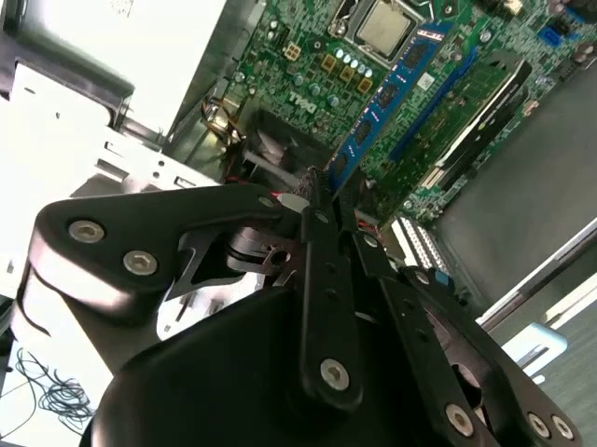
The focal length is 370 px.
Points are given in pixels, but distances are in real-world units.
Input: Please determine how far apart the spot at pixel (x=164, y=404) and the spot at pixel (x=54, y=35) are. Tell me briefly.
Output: ~18.7cm
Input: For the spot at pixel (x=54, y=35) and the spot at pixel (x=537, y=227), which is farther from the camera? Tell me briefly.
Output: The spot at pixel (x=537, y=227) is the farther one.
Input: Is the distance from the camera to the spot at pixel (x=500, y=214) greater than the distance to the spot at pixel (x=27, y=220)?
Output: no
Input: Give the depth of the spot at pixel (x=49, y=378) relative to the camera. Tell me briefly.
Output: 161.9cm from the camera.
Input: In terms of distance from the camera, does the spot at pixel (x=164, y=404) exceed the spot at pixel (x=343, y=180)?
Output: no
